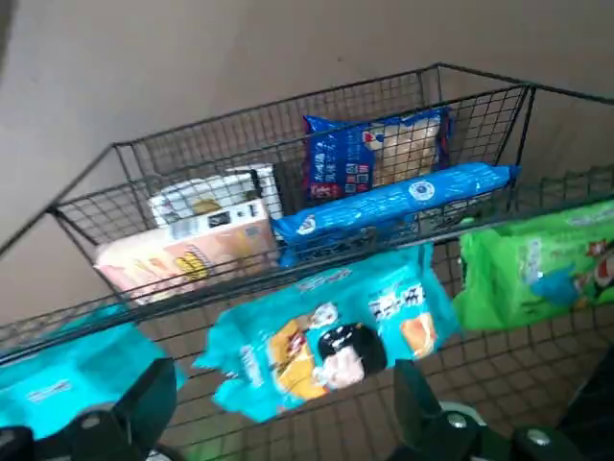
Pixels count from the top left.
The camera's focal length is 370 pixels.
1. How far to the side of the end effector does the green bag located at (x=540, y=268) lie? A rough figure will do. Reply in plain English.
The left-right offset of the green bag located at (x=540, y=268) with respect to the end effector is 10 centimeters to the right.
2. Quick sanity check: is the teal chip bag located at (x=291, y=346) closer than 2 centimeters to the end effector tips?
Yes.
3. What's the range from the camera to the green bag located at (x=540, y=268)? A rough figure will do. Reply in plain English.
The green bag located at (x=540, y=268) appears at a camera distance of 15 centimeters.
